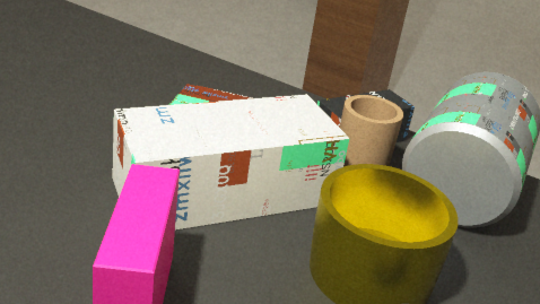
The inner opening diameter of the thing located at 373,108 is 0.032 meters.
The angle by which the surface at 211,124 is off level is 0°.
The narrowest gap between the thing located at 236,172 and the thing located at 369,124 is 0.016 meters.
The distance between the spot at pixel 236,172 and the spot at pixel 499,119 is 0.172 meters.
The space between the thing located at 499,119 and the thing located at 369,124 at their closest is 0.011 meters.
